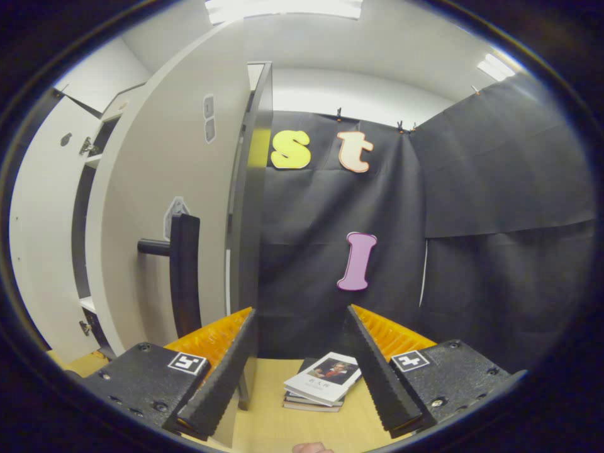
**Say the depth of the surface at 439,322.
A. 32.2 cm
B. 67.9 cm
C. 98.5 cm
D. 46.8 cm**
B

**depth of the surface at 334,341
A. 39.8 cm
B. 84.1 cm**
B

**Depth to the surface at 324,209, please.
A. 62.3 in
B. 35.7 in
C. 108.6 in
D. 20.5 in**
B

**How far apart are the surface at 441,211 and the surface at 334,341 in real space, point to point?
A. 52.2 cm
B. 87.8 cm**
B

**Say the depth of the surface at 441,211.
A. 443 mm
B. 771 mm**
B

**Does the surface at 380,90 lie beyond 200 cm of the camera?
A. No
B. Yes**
A

